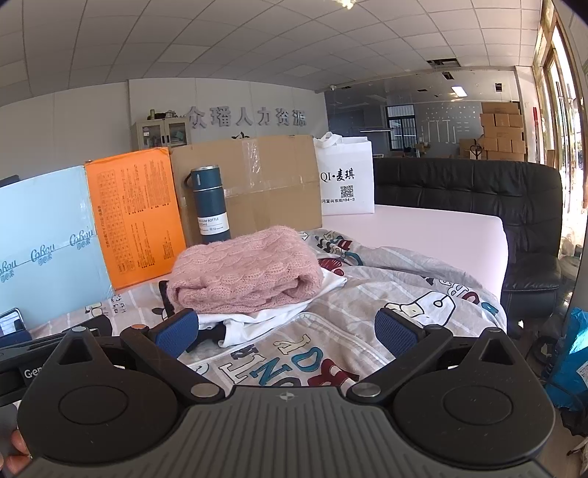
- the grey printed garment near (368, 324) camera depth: 0.30 metres
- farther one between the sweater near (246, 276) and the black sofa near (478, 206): The black sofa
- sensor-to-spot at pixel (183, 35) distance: 2.35 metres
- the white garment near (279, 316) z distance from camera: 0.35 metres
